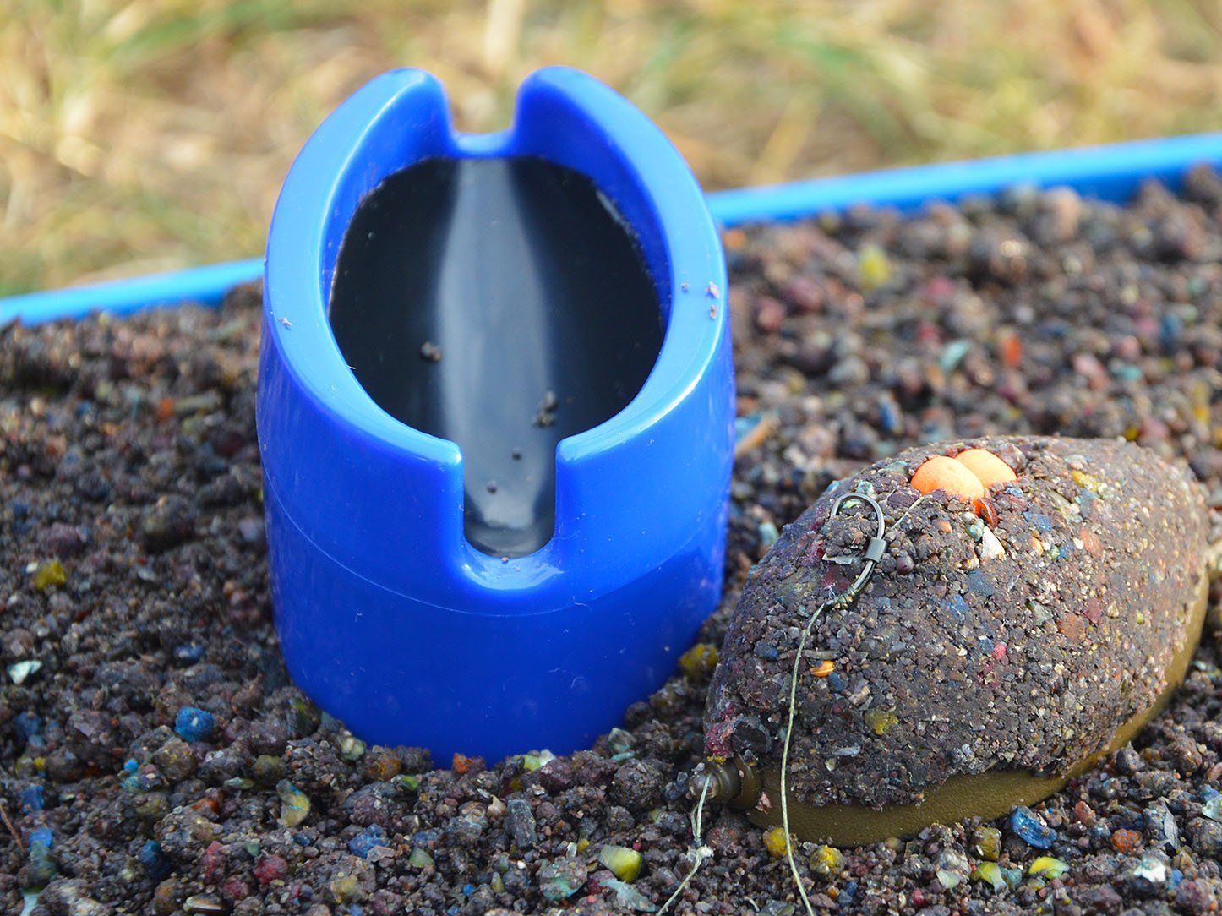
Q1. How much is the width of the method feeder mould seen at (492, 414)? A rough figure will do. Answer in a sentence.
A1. The method feeder mould seen at (492, 414) is approximately 0.04 m in width.

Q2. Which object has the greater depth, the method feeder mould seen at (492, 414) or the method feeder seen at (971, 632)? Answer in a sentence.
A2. When the method feeder mould seen at (492, 414) and the method feeder seen at (971, 632) are compared by camera distance, the farther is the method feeder mould.

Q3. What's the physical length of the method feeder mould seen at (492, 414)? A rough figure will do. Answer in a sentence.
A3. The length of the method feeder mould seen at (492, 414) is about 0.06 m.

